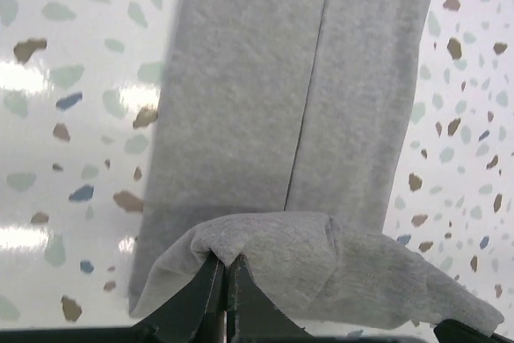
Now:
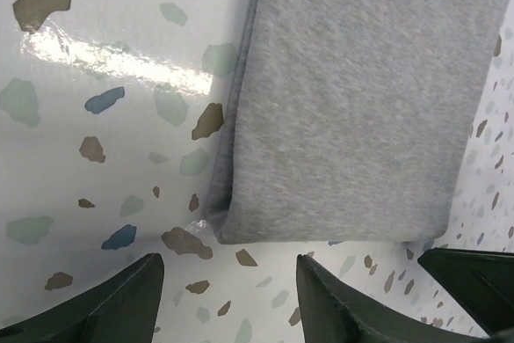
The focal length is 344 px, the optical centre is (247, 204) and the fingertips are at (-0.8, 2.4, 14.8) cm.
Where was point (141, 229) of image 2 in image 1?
[97, 189]
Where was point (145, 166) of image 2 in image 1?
[98, 145]
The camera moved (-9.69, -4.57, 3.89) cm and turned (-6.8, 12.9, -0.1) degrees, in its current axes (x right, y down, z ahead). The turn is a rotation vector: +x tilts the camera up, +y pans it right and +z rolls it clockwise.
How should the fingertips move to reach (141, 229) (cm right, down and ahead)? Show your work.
Match in image 1: (97, 189)
Lens distortion: small
Without the rotation = (97, 189) rotated by (6.8, -12.9, 0.1) degrees = (-10, 142)
Disparity in x = -10 − 141 = -151 px
Pixels from centre = -10 − 247 = -257 px
Depth = (focal length × move right − pixels from centre × move ahead) / disparity = (344 × (-9.69) − (-257) × 3.89) / (-151) = (-3333.36 − (-999.73)) / (-151) = -2333.63 / (-151) = 15.5 cm
Right of the camera = (x − centre x) × depth / focal length = (141 − 247) × 15.5 / 344 = -4.8 cm
Down from the camera = (y − centre y) × depth / focal length = (229 − 204) × 15.5 / 344 = 1.1 cm
Offset = (right, down, depth) − fingertips = (-4.8, 1.1, 15.5) − (-0.8, 2.4, 14.8) = (-4.0, -1.3, 0.7) cm
Between the fingers? maybe
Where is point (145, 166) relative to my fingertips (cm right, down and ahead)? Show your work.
Match in image 1: (98, 145)
Lens distortion: small
Without the rotation = (98, 145) rotated by (6.8, -12.9, 0.1) degrees = (-13, 90)
Disparity in x = -13 − 145 = -158 px
Pixels from centre = -13 − 247 = -260 px
Depth = (focal length × move right − pixels from centre × move ahead) / disparity = (344 × (-9.69) − (-260) × 3.89) / (-158) = (-3333.36 − (-1011.4)) / (-158) = -2321.96 / (-158) = 14.7 cm
Right of the camera = (x − centre x) × depth / focal length = (145 − 247) × 14.7 / 344 = -4.4 cm
Down from the camera = (y − centre y) × depth / focal length = (166 − 204) × 14.7 / 344 = -1.6 cm
Offset = (right, down, depth) − fingertips = (-4.4, -1.6, 14.7) − (-0.8, 2.4, 14.8) = (-3.6, -4.0, -0.1) cm
Between the fingers? no
